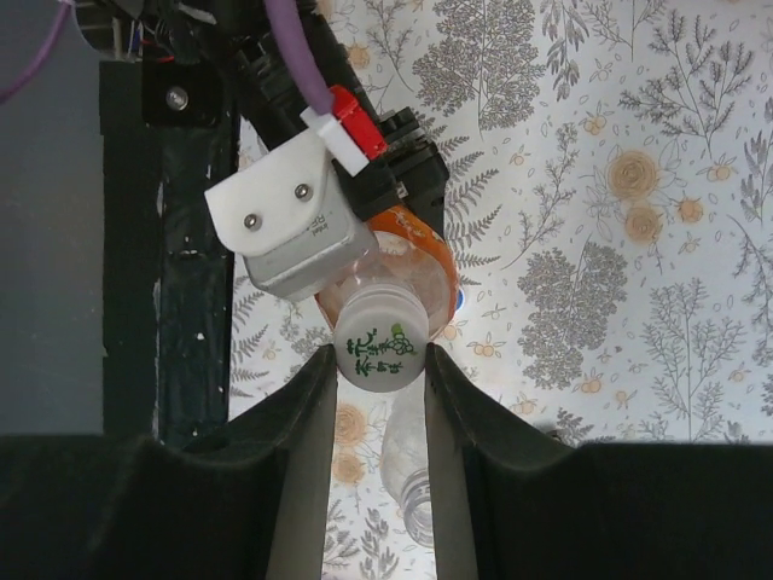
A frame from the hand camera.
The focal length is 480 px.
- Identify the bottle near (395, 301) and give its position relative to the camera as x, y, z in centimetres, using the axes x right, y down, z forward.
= 0.3, 0.2, 14.6
